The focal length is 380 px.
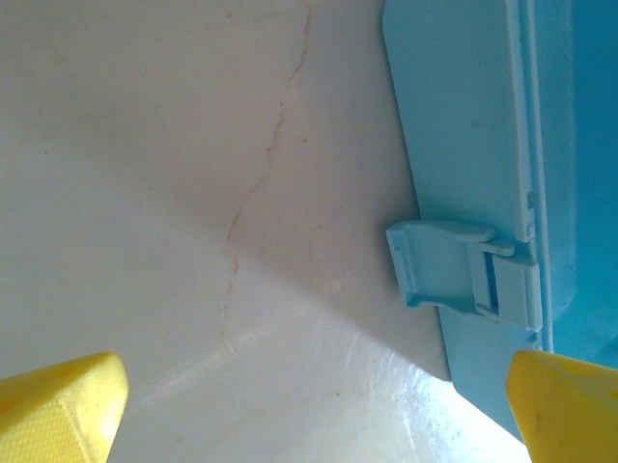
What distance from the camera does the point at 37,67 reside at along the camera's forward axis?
117 mm

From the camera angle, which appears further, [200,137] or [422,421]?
[422,421]

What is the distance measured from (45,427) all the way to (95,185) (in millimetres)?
86

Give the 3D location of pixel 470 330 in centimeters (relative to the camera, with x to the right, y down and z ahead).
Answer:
(8.6, 5.3, 20.1)

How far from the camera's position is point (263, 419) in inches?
7.42

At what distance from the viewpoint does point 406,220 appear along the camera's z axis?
0.664 feet

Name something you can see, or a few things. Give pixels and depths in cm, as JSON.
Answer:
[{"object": "blue latch", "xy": [454, 270], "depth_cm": 17.6}]

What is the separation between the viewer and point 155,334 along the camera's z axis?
15.3cm

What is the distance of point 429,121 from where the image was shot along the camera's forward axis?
0.164 metres

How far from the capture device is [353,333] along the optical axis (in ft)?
0.668

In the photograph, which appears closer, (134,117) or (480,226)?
(134,117)

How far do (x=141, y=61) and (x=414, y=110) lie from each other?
0.113 meters

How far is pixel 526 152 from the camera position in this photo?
0.418ft

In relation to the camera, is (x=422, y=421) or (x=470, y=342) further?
(x=422, y=421)

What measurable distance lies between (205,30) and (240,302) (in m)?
0.109

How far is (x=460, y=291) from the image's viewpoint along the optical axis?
180 millimetres

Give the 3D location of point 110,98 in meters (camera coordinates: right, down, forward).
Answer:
(-0.067, -0.045, 0.128)
